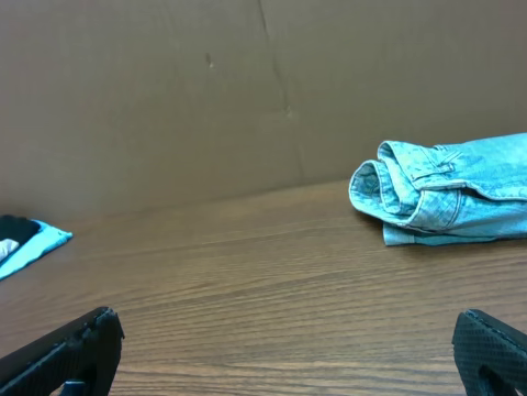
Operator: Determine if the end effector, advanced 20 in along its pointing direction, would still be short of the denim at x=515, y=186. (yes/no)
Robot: No
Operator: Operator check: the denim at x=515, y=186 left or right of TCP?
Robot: Right
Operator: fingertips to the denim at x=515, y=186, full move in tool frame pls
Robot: Right by 9.4 in, then down by 2.9 in, then forward by 10.7 in
